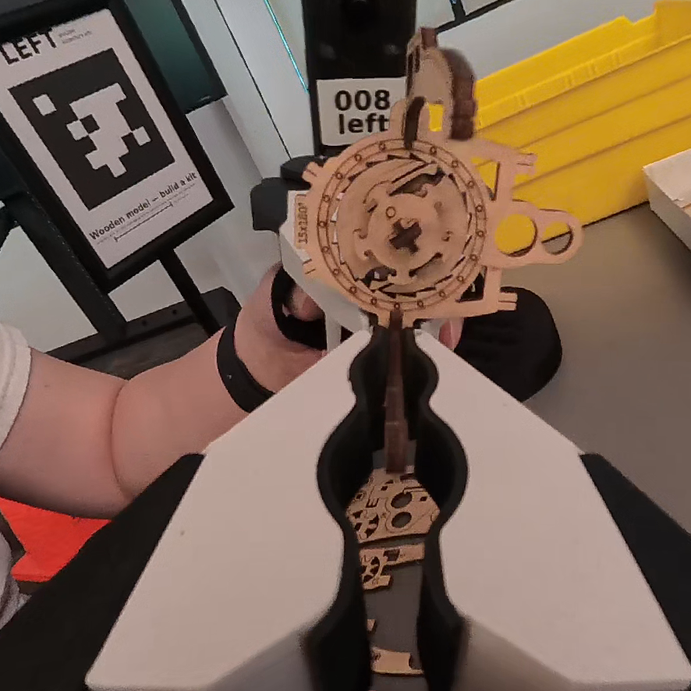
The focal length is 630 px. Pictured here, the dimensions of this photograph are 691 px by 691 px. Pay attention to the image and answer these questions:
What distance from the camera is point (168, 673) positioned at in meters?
0.065

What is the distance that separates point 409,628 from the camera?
0.239m

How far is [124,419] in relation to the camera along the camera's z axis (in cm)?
45.4

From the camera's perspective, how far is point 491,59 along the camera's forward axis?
8.626ft

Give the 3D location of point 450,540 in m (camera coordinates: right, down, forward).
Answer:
(0.014, 0.025, 0.078)

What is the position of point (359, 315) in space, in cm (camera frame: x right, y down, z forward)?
(0.4, -0.7, 15.6)

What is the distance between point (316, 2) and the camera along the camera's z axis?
24.8cm

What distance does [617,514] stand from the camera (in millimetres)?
80

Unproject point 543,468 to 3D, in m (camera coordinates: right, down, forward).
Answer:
(0.029, 0.018, 0.089)

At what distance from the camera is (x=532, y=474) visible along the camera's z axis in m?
0.088

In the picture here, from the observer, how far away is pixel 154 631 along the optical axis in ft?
0.228

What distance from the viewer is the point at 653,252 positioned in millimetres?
403

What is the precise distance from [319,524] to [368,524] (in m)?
0.225
